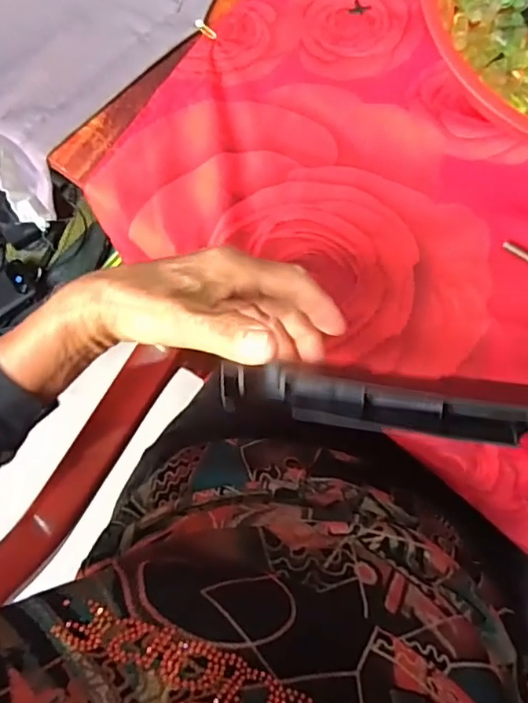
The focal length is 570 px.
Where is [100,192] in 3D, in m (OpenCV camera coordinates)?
(-0.128, -0.124, 0.429)

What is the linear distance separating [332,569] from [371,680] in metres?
0.068

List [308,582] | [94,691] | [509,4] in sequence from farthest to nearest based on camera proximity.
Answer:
[509,4] > [308,582] > [94,691]

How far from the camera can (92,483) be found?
0.416m

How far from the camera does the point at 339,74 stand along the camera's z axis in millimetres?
457

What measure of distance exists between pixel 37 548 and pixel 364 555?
222 millimetres

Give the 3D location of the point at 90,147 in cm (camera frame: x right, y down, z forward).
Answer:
(-13.8, -16.3, 43.6)

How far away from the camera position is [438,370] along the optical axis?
41.4cm

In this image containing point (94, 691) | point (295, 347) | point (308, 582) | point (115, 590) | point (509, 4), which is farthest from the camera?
point (509, 4)

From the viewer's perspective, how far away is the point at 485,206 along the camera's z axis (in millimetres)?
442

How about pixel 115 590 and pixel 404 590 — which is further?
pixel 404 590

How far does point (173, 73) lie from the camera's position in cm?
44.8

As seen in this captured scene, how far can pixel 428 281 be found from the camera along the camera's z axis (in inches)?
16.84

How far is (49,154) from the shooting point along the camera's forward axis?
1.426 ft

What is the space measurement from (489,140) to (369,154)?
0.293ft

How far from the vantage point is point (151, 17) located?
0.455 metres

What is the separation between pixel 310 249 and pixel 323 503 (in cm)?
18.0

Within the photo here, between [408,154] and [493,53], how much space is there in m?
0.097

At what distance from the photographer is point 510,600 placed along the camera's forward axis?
0.437m

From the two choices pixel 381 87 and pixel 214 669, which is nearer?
pixel 214 669

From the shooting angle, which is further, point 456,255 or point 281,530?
point 456,255

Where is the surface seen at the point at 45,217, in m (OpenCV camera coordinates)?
(-0.244, -0.151, 0.611)

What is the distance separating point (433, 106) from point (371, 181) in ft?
0.248
